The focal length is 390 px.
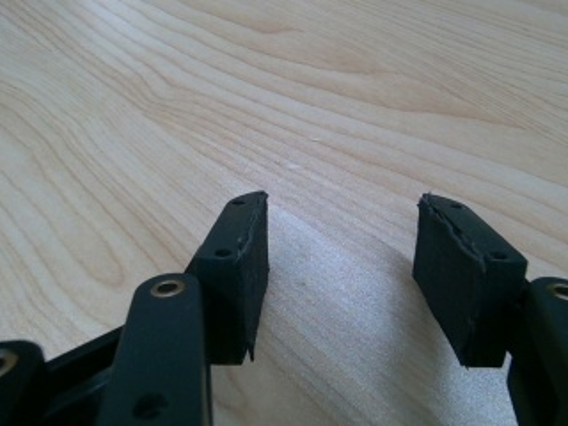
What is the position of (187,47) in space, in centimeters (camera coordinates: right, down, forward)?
(-4.3, -7.5, 17.7)

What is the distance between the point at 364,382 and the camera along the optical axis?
9.0 cm

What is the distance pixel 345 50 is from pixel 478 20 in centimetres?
7.3

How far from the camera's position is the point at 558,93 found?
0.490 ft

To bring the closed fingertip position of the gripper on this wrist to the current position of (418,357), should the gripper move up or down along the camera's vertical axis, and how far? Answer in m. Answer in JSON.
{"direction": "down", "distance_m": 0.029}

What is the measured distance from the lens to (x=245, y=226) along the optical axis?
0.262ft

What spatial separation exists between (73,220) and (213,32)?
11.0 cm

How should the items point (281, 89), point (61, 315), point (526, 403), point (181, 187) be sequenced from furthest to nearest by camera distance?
point (281, 89), point (181, 187), point (61, 315), point (526, 403)

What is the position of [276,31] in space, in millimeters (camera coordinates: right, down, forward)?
(-3, -86, 182)

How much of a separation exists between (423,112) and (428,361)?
0.094 m

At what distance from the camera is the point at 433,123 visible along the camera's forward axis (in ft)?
0.464

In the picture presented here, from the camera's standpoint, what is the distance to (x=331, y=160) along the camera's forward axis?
0.132m

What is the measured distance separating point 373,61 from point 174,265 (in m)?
0.120

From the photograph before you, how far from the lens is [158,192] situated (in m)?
0.127

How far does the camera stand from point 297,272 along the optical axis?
10.8cm

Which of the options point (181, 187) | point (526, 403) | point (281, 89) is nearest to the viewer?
point (526, 403)

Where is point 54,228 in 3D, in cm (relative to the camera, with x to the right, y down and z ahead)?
(-6.9, 0.5, 12.1)

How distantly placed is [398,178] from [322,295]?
0.162 feet

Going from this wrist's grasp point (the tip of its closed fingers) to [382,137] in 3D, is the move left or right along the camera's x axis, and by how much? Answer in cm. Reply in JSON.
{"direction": "right", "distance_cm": 1.9}

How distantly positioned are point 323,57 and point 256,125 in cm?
5.1

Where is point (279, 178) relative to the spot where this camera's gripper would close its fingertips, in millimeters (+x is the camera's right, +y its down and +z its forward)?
(-18, -18, 17)

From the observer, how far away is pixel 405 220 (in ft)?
0.382

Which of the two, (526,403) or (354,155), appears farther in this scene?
(354,155)

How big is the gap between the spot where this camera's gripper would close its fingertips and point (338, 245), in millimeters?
4

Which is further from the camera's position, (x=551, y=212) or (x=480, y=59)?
(x=480, y=59)

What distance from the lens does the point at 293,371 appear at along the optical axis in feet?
0.305
